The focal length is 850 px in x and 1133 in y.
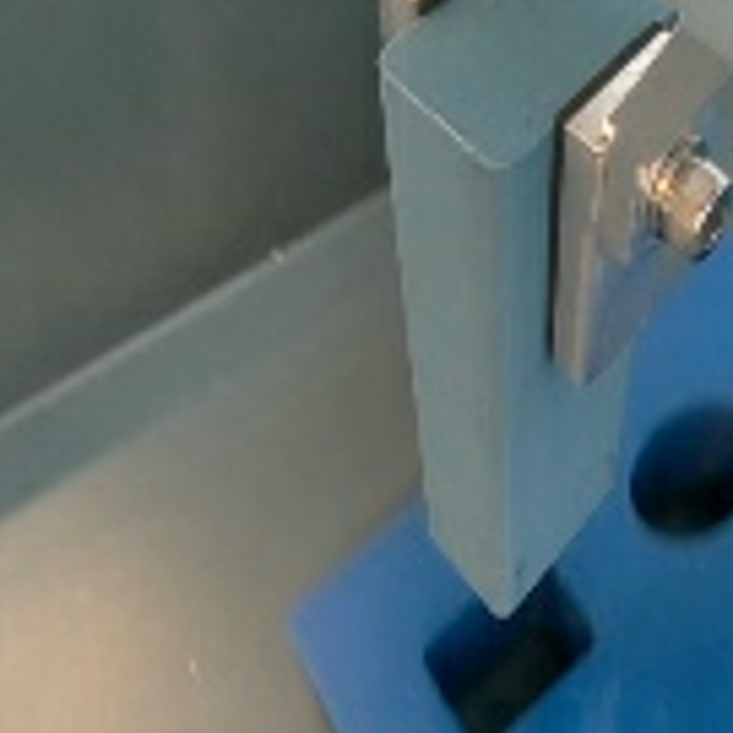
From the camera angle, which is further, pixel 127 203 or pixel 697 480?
pixel 127 203

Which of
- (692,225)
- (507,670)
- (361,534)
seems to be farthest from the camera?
(361,534)

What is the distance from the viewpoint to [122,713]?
29.0cm

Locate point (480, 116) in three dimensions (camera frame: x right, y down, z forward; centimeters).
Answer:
(1.5, -2.5, 11.3)

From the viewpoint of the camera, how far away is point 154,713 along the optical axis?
0.944 ft

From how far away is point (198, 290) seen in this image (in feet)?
1.187

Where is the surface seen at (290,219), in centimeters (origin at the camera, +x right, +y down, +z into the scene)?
(-3.1, -4.6, 36.5)

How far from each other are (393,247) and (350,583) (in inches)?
5.74

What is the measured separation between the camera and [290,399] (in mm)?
336

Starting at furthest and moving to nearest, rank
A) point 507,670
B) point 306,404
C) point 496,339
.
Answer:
point 306,404
point 507,670
point 496,339

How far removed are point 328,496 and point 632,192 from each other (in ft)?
0.718

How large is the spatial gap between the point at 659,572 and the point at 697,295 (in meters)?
0.078

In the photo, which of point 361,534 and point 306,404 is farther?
point 306,404

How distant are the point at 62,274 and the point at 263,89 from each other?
0.092m

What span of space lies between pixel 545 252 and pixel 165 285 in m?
0.254

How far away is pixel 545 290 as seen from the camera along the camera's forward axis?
0.430ft

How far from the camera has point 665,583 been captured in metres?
0.229

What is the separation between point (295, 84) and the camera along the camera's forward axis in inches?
13.49

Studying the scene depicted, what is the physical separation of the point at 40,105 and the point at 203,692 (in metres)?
0.161

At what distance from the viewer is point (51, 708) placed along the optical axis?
11.60 inches

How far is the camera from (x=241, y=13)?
1.063ft

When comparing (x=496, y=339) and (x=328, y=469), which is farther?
(x=328, y=469)

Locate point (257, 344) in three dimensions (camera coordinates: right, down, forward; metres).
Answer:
(-0.042, -0.006, 0.349)
